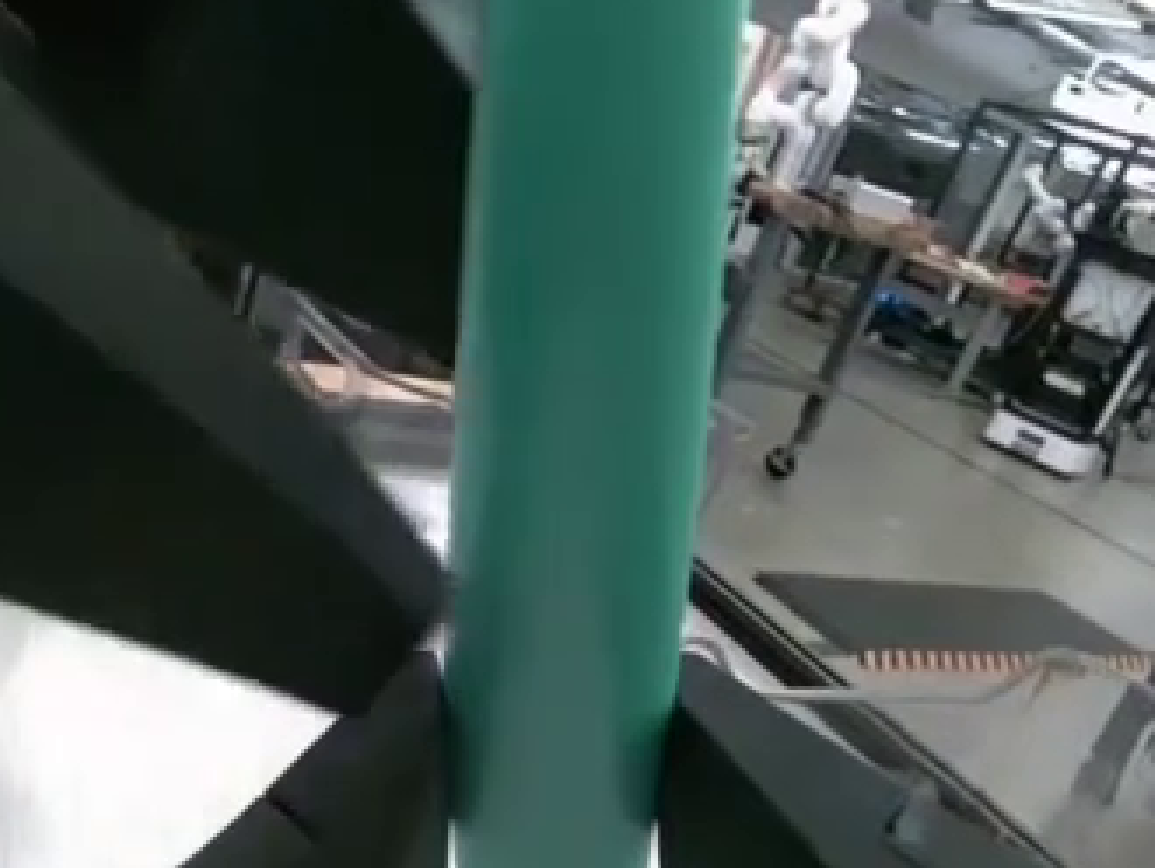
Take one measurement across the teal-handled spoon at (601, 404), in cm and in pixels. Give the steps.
True size ≈ 1.9 cm
Edge pixels: (460, 392), (707, 413)
Size in pixels = √((707 − 460)² + (413 − 392)²) = 248 px
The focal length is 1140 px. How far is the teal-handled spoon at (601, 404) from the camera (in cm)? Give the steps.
Distance = focal length × true size ÷ size in pixels = 1140 × 1.9 ÷ 248 = 8.7 cm
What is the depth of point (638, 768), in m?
0.093
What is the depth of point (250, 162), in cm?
10.0
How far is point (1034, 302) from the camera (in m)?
5.435
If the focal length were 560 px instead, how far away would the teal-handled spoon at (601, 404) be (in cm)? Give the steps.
Distance = focal length × true size ÷ size in pixels = 560 × 1.9 ÷ 248 = 4.3 cm
